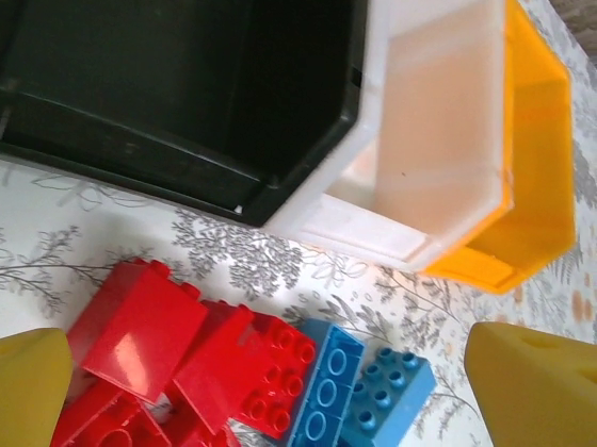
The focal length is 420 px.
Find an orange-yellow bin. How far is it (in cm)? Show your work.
Location: (515, 247)
Opposite edges: (489, 291), (558, 59)
Size in pixels = √((558 − 489)² + (291 − 59)²) = 242 px
Physical size ≈ 18.2 cm
Depth = focal length × physical size ÷ size in pixels = 420 × 18.2 ÷ 242 = 31.6 cm
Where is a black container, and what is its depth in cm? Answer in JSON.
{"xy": [183, 69], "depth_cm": 19.9}
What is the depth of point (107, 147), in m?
0.136
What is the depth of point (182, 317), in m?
0.154
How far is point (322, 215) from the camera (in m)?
0.190
